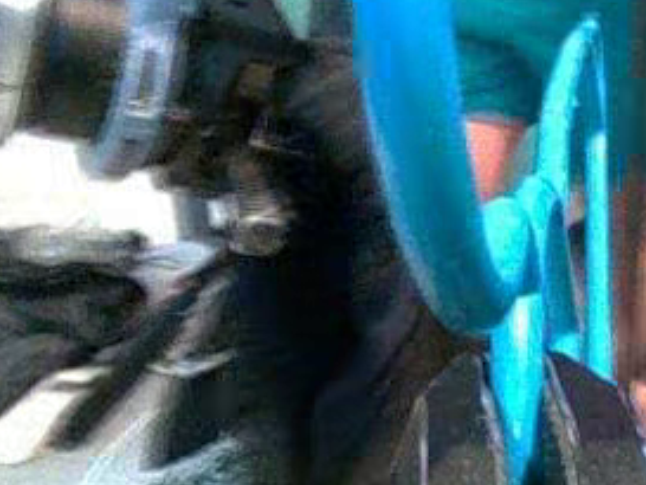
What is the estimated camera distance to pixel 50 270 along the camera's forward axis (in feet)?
3.291

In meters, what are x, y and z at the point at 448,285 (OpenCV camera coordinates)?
(0.009, 0.003, 0.070)

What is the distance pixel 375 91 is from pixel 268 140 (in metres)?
0.210

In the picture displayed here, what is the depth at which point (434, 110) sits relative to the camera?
0.211 feet

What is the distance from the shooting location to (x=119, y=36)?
25.2 cm

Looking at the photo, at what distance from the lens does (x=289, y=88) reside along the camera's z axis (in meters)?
0.267

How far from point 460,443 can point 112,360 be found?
97.4 centimetres

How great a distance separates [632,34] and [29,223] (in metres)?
0.675

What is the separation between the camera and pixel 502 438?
83 millimetres

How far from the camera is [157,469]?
0.378 meters

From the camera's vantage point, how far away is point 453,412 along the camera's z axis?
3.30 inches

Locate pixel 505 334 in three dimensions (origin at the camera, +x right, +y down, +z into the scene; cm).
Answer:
(1.8, 0.9, 9.2)

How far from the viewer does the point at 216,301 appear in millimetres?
321

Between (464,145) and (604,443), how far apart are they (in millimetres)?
31

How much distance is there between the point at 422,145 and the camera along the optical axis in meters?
0.065

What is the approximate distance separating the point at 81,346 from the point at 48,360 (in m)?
0.036

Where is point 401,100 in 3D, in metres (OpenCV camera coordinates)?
(0.005, -0.010, 0.064)
